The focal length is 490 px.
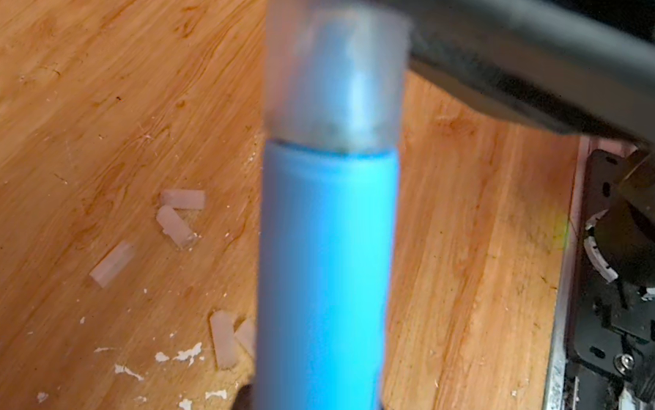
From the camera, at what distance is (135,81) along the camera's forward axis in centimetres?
48.6

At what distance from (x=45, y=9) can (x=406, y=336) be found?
0.51 meters

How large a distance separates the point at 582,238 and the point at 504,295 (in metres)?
0.09

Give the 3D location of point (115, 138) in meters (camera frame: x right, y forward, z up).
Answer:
(-0.201, 0.449, 0.059)

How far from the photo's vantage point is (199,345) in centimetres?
37.0

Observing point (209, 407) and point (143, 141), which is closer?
point (209, 407)

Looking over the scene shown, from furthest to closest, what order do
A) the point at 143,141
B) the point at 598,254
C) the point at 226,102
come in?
the point at 226,102 → the point at 143,141 → the point at 598,254

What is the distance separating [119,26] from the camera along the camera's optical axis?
0.52m

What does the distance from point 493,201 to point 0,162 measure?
0.45m

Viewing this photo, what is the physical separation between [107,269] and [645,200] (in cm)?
38.0

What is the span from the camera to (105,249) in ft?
1.30

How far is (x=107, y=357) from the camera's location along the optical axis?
36.0cm

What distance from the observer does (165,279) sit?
391 millimetres

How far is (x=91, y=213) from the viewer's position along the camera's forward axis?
41.1 centimetres

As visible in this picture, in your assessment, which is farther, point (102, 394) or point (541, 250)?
point (541, 250)

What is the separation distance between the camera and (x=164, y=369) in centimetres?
36.1

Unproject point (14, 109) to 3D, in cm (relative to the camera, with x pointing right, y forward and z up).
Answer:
(-30.6, 45.4, 8.7)

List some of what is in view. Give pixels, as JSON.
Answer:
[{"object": "blue pen", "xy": [321, 351]}, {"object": "clear cap", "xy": [335, 69]}]
